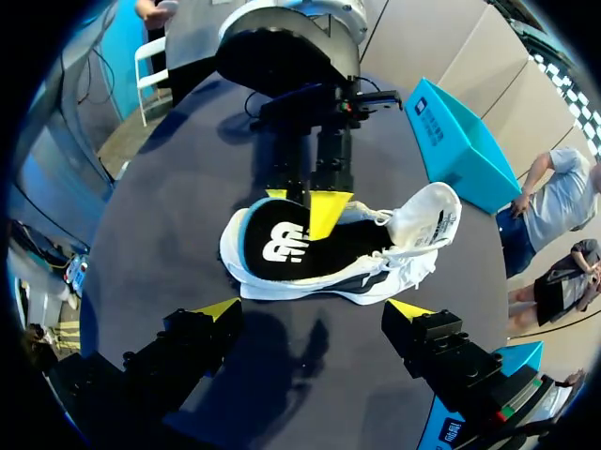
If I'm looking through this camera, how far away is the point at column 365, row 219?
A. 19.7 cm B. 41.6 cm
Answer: A.
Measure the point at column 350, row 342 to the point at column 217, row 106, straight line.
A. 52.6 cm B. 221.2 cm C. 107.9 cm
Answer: A.
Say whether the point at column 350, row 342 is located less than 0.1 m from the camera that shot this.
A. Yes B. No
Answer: B.
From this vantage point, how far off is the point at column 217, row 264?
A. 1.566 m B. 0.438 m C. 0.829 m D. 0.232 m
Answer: D.
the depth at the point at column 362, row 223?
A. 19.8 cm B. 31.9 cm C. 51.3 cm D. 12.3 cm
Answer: A.
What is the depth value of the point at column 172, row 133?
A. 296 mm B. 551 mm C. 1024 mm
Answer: A.
